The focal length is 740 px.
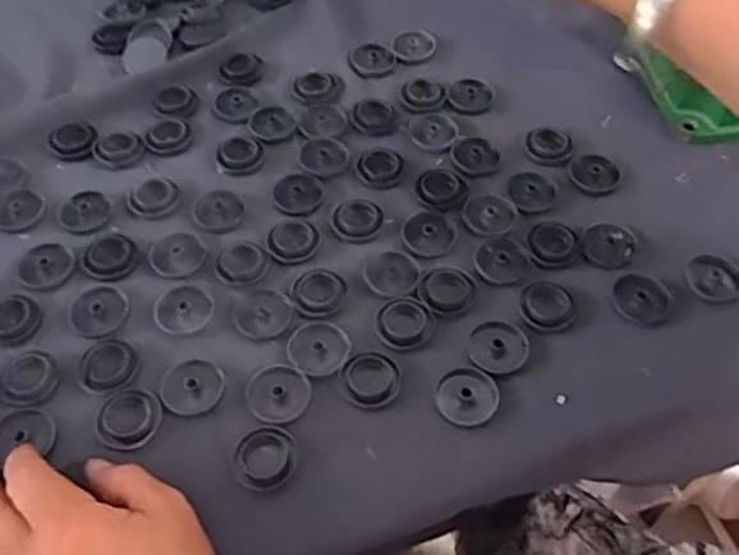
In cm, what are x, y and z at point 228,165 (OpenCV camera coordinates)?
(-9.5, -7.5, 49.7)

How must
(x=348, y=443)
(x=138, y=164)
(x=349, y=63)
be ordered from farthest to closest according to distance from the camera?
(x=349, y=63)
(x=138, y=164)
(x=348, y=443)

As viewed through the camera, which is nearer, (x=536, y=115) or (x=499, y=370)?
(x=499, y=370)

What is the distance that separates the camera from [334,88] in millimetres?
540

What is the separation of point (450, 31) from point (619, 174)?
0.19 meters

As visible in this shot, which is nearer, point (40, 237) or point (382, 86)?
point (40, 237)

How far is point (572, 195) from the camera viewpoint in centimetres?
48.3

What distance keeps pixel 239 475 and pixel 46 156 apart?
0.890ft

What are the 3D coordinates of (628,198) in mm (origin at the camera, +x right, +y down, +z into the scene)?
(167, -51, 479)

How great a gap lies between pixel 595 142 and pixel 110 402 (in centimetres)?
35.0

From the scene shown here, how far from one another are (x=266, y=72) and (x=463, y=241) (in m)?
0.21

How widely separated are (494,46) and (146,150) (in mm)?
272

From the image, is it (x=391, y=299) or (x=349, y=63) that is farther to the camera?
(x=349, y=63)

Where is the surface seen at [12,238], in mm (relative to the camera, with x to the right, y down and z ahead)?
(-224, -24, 465)

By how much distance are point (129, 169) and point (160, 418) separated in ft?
0.61

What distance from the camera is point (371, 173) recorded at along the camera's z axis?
49.2cm

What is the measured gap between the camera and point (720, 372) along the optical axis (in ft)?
1.34

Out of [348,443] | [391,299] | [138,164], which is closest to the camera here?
[348,443]

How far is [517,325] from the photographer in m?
0.42

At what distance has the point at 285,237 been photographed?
0.46m

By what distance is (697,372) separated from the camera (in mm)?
405

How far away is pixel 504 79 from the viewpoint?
1.792ft

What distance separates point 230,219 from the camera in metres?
0.47
